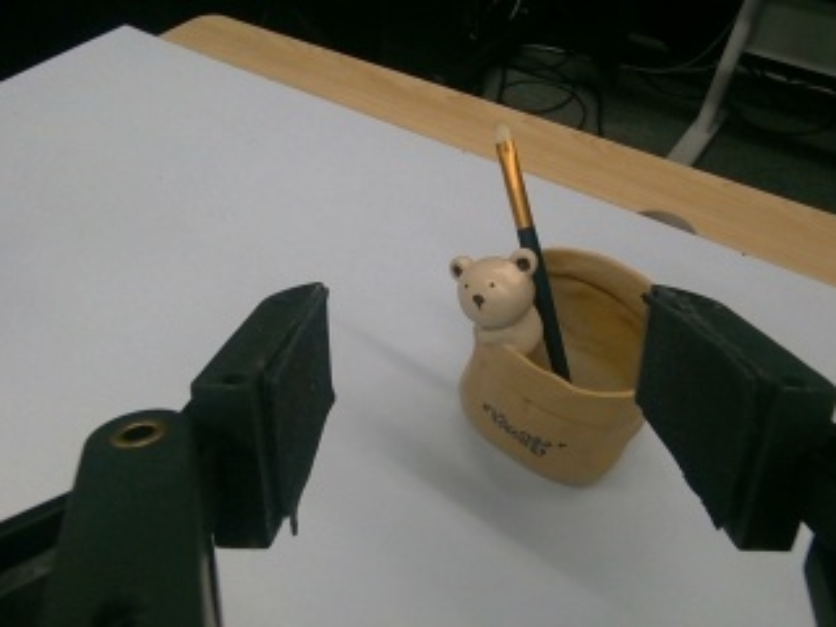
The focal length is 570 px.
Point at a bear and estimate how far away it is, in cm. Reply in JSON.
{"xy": [492, 278], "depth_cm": 19.9}
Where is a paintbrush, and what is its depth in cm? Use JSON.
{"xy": [505, 144], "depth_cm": 22.8}
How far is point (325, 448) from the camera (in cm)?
27.1
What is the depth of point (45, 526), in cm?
6.3
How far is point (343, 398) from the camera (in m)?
0.288
